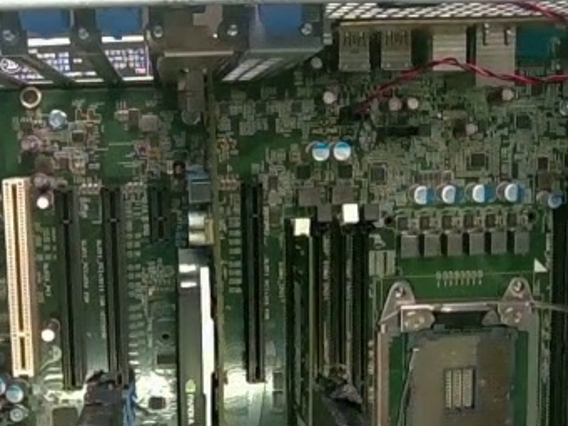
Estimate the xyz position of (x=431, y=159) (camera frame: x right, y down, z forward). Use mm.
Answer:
(65, -24, 308)

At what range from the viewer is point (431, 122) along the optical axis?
1.005 feet

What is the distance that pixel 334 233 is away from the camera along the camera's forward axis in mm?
299

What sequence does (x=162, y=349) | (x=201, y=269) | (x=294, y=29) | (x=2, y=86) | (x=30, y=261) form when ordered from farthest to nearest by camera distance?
(x=162, y=349)
(x=30, y=261)
(x=2, y=86)
(x=201, y=269)
(x=294, y=29)

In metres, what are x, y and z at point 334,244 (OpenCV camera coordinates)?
(0.022, 0.014, 0.300)

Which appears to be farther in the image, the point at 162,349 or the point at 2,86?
the point at 162,349

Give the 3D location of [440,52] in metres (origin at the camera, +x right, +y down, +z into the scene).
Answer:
(0.062, -0.065, 0.275)

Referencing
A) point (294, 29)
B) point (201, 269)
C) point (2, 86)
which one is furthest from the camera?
point (2, 86)

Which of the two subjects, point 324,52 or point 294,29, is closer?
point 294,29

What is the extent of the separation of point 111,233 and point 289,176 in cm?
8.3

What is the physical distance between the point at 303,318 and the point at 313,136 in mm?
80

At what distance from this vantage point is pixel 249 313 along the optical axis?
297 millimetres

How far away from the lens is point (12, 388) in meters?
0.278

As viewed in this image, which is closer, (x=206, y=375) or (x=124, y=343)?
(x=206, y=375)

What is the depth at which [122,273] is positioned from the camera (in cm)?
28.7

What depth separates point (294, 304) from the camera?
0.294m

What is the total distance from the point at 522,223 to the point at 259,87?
5.33 inches

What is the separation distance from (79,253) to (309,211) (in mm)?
104

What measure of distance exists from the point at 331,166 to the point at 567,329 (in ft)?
0.440

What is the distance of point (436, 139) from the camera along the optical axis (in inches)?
12.10

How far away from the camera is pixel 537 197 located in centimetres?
31.9

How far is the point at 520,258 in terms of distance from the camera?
32.1 centimetres

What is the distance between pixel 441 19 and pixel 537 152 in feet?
0.290
